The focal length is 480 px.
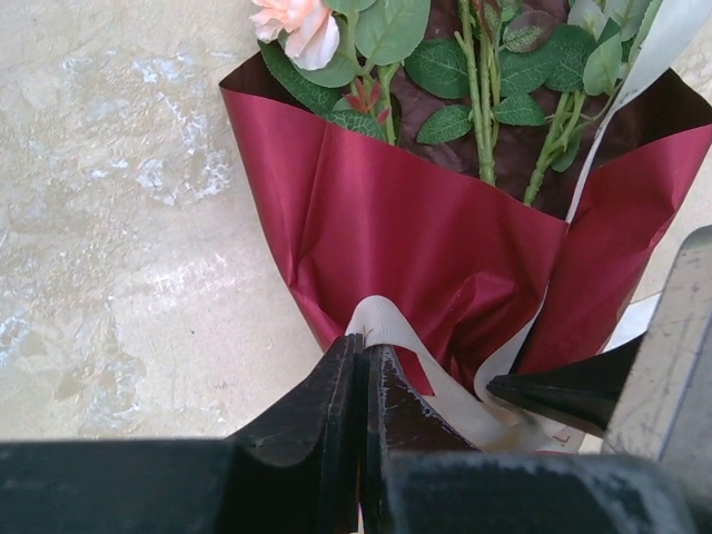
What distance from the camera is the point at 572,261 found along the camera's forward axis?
0.22 meters

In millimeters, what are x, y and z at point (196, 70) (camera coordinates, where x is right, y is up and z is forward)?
(-81, 101, 252)

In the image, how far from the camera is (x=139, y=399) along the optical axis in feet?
0.90

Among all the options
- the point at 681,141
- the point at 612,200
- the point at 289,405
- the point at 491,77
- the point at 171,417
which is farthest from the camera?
the point at 171,417

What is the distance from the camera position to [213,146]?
258 millimetres

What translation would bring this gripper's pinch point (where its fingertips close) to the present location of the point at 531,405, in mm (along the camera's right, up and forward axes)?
(62, -27, 26)

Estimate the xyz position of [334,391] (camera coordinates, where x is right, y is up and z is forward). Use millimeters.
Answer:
(-4, -25, 96)

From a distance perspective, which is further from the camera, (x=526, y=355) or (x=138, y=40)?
(x=138, y=40)

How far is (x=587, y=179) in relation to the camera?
227 mm

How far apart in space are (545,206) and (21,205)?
0.28 m

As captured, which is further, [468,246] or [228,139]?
[228,139]

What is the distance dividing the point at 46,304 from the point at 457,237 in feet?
0.71

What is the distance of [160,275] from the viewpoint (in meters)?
0.27

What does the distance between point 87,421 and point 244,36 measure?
224 mm

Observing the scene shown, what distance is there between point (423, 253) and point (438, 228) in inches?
0.57

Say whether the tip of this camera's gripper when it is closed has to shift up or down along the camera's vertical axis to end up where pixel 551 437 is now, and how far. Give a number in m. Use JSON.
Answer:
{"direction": "down", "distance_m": 0.049}

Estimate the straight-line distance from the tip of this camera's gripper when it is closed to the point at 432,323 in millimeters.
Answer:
84

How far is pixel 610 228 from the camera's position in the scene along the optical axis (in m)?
0.21

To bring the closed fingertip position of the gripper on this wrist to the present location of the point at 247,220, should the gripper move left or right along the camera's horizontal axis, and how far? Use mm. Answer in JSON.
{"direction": "left", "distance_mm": 62}

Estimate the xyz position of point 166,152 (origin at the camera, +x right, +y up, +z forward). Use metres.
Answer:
(-0.098, 0.059, 0.256)

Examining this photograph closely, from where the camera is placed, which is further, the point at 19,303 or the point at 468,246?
the point at 19,303

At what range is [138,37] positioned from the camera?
247 mm

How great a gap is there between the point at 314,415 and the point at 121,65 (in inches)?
9.24

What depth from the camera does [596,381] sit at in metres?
0.14

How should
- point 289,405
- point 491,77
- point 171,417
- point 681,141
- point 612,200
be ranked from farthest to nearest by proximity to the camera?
point 171,417, point 491,77, point 612,200, point 681,141, point 289,405

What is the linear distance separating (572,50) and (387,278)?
6.03 inches

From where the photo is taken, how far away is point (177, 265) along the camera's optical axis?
265 mm
